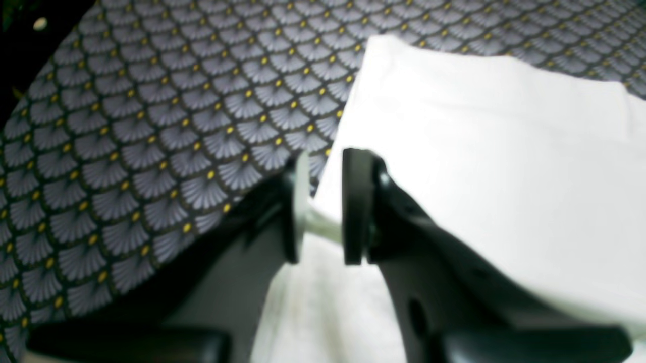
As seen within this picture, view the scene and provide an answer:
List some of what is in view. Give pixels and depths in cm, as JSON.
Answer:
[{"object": "T-shirt", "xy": [479, 152], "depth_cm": 21.2}]

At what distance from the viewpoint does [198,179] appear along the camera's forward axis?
7.88 inches

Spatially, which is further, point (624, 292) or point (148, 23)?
point (148, 23)

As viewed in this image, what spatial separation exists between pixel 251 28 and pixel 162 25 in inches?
3.50

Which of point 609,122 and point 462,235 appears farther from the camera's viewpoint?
point 609,122

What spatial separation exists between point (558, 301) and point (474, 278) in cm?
16.8

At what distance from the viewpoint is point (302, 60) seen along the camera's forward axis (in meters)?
0.251

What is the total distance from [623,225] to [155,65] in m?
0.394

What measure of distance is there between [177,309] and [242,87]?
220 millimetres

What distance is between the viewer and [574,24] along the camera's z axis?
0.896ft

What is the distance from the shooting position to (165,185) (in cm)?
19.9

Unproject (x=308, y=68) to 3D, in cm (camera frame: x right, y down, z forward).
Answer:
(-1.8, -10.4, 24.7)

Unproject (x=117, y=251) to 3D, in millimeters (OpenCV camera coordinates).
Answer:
(-140, 44, 180)

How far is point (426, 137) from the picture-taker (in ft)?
0.715

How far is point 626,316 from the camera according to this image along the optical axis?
0.538ft

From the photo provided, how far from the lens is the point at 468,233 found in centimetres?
18.6

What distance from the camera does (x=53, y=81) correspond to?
0.788 ft
